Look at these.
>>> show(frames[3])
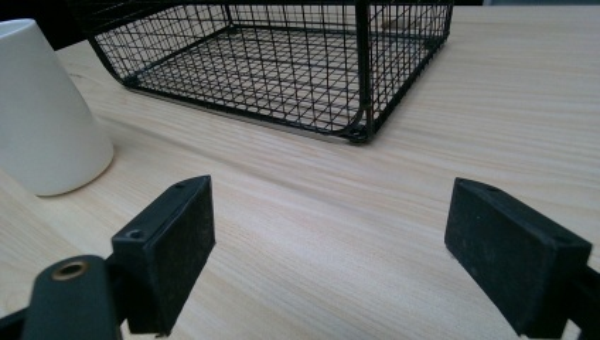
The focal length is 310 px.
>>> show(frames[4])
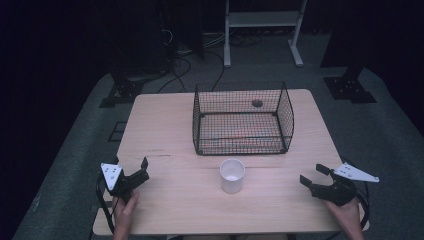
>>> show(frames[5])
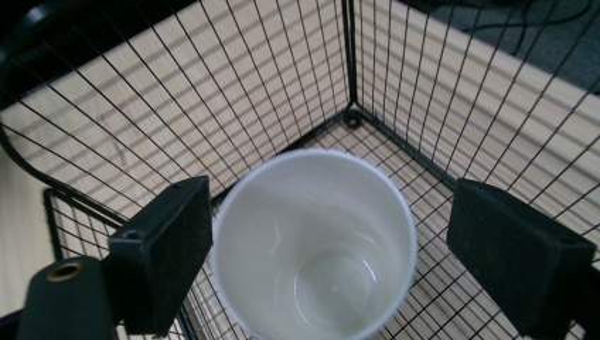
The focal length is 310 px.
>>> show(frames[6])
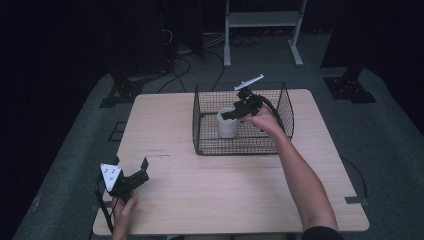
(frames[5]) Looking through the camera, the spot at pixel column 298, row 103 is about 11.5 in away.
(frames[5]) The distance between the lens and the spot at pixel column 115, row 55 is 15.7 in.
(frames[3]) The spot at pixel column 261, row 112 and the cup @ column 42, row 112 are 5.9 in apart.
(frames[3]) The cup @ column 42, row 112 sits 7.5 in from the camera.
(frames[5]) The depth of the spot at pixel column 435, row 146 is 8.8 in.
